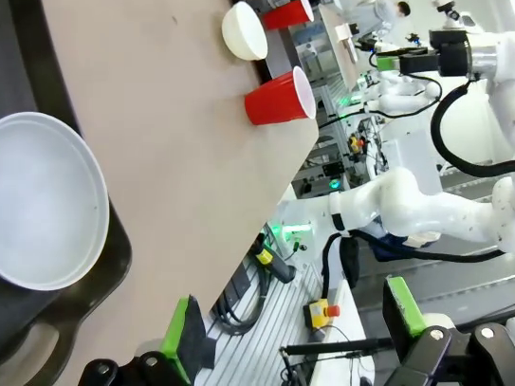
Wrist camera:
Tip to tip, the red cup seen at (285, 99) measures about 13 cm.
Between the red cup seen at (285, 99) and the bowl seen at (243, 32), the distance is 14 cm.
From the image, the width of the red cup seen at (285, 99) is estimated at 8 cm.
The camera is separated from the bowl seen at (243, 32) by 55 cm.
